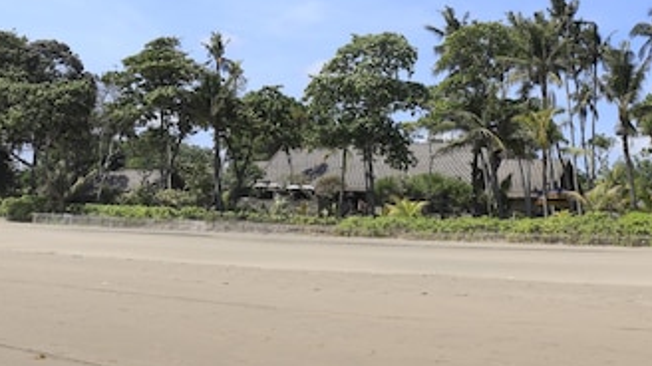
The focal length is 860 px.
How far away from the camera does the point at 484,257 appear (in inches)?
901

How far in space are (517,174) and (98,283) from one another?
3945 cm

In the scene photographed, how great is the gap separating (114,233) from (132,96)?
453 inches

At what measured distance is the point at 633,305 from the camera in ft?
39.8

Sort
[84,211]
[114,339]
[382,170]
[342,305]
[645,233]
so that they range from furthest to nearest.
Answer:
[382,170] > [84,211] > [645,233] > [342,305] > [114,339]

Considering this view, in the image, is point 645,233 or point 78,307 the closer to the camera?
point 78,307

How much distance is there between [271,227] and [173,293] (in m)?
22.6

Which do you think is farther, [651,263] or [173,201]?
[173,201]

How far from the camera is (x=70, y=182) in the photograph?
5100 centimetres

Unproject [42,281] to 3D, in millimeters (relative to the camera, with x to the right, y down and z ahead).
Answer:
(-5073, 1748, 16135)

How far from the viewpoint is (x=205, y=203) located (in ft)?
155

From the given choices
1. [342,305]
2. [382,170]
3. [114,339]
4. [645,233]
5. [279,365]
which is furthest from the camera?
[382,170]

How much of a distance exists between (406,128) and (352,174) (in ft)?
40.4

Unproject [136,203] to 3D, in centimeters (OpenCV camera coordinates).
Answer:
(-1021, 108, 4778)

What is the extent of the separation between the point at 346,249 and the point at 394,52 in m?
17.3

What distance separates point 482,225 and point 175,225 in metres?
14.9

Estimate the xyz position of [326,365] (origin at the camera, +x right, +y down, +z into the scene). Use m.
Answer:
(0.02, 1.75, 8.49)

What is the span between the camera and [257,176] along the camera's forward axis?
5697 centimetres

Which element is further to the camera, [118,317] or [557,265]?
[557,265]

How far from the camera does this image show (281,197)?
182 feet

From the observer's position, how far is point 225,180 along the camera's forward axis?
5734 cm

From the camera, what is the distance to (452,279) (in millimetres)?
16261

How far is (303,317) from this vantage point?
11.4 meters
